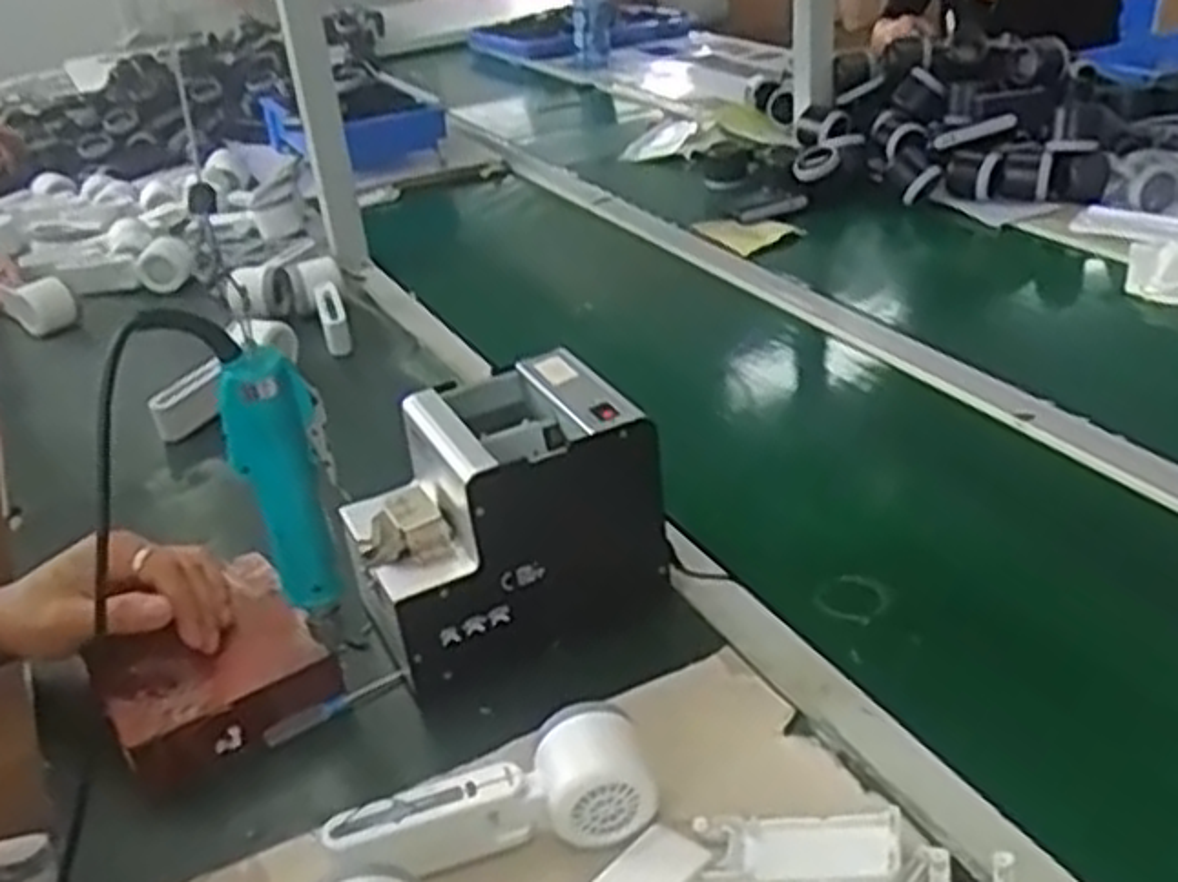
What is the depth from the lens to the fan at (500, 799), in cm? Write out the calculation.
Opposite edges: (343, 865), (636, 729)
Real span across the view ~ 16.7 cm
Span in the image = sqrt((636 - 343)**2 + (865 - 729)**2) = 323 px
Focal length ~ 1170 px
Depth = focal length * real span / span in the image = 1170 * 16.7 / 323 = 60.5 cm
